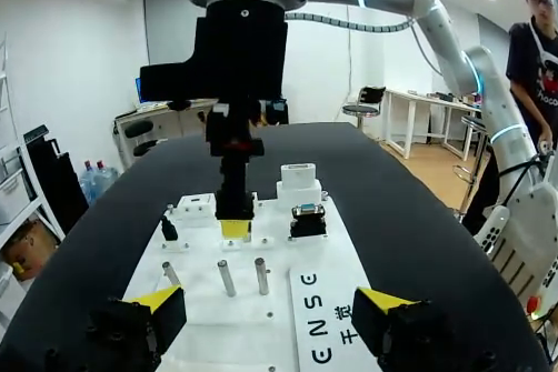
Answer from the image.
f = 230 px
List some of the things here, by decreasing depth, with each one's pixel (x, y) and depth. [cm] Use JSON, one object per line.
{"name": "white desk", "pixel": [414, 99], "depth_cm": 196.4}
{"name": "black office chair", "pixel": [369, 100], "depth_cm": 187.4}
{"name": "white connector block", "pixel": [299, 186], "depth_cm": 30.6}
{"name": "black connector", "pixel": [168, 229], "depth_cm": 25.3}
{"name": "metal peg", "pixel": [230, 290], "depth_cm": 19.4}
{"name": "metal peg", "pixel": [259, 262], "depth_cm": 18.0}

